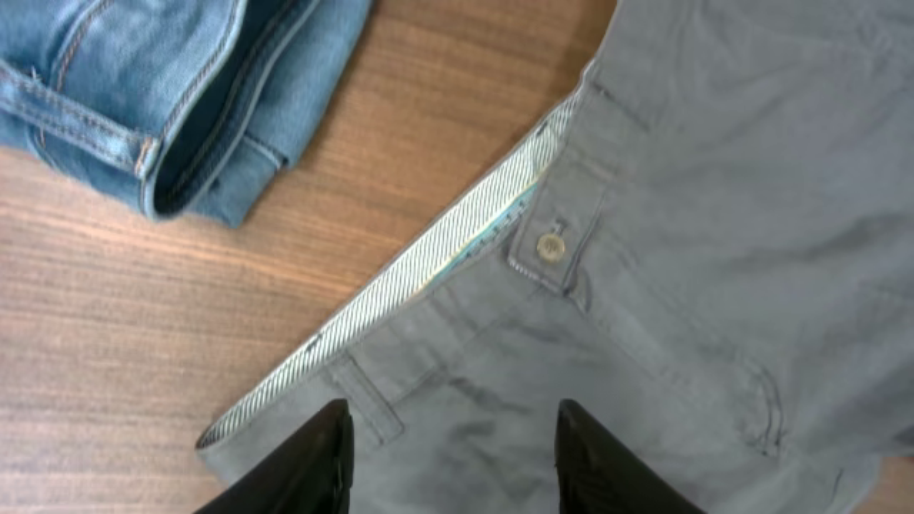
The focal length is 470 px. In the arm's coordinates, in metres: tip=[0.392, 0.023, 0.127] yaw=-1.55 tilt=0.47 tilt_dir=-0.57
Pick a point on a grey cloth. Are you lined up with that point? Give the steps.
Grey cloth: at (711, 320)
Going straight down, the gripper lands at: (378, 306)
Error right in the image ≈ 0.205 m
Error up in the image ≈ -0.017 m
Image right, in the arm's axes = (cos(yaw), sin(yaw)) = (cos(-1.55), sin(-1.55)) = (0.021, -1.000)
Image up, in the arm's axes = (-sin(yaw), cos(yaw)) = (1.000, 0.021)
Move = error right × image right + error up × image up = 0.205 × (0.021, -1.000) + (-0.017) × (1.000, 0.021) = (-0.013, -0.205) m
Target = tip + move = (0.392, 0.023) + (-0.013, -0.205) = (0.379, -0.182) m
Distance to move = √((-0.013)² + (-0.205)²) = 0.205 m
Lined up (within 0.02 m)? 0.205 ≥ 0.02, so no
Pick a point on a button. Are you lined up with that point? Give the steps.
Button: at (550, 244)
Going straight down, the gripper lands at: (378, 306)
Error right in the image ≈ 0.093 m
Error up in the image ≈ 0.030 m
Image right, in the arm's axes = (cos(yaw), sin(yaw)) = (cos(-1.55), sin(-1.55)) = (0.021, -1.000)
Image up, in the arm's axes = (-sin(yaw), cos(yaw)) = (1.000, 0.021)
Move = error right × image right + error up × image up = 0.093 × (0.021, -1.000) + 0.030 × (1.000, 0.021) = (0.032, -0.092) m
Target = tip + move = (0.392, 0.023) + (0.032, -0.092) = (0.424, -0.069) m
Distance to move = √(0.032² + (-0.092)²) = 0.097 m
Lined up (within 0.02 m)? 0.097 ≥ 0.02, so no
